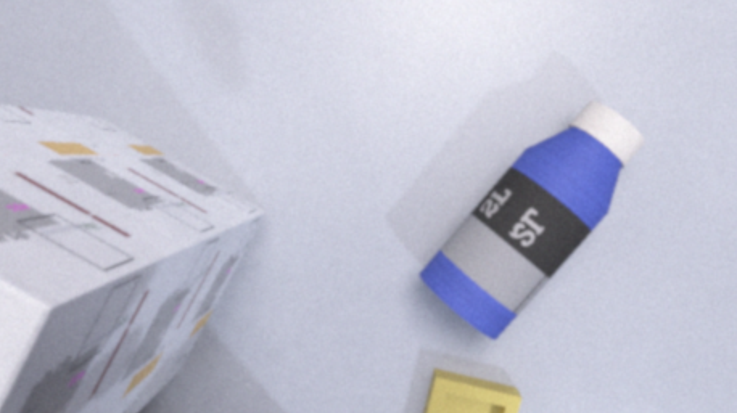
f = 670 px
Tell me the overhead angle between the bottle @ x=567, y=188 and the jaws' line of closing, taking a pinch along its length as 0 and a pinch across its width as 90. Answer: 49 degrees.
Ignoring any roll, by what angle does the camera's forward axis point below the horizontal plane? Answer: 85 degrees.
